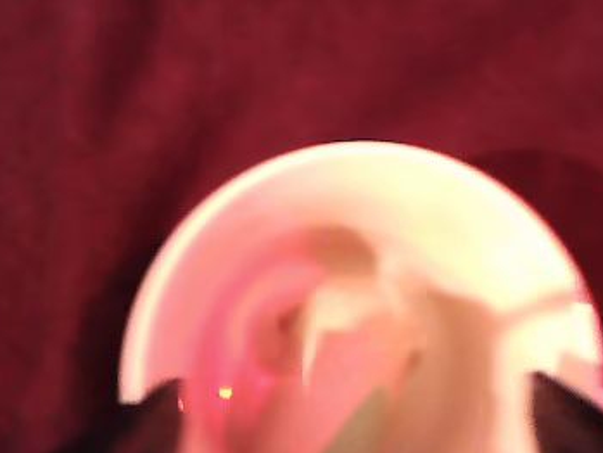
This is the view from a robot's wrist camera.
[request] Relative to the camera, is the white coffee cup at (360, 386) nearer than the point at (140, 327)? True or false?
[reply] false
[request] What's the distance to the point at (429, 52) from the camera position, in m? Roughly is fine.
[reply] 0.23 meters
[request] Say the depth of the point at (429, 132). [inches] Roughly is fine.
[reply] 9 inches
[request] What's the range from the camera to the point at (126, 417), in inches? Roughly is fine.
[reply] 4 inches
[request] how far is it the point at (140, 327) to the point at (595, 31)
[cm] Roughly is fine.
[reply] 17 centimeters
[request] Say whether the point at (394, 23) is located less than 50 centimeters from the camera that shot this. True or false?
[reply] true
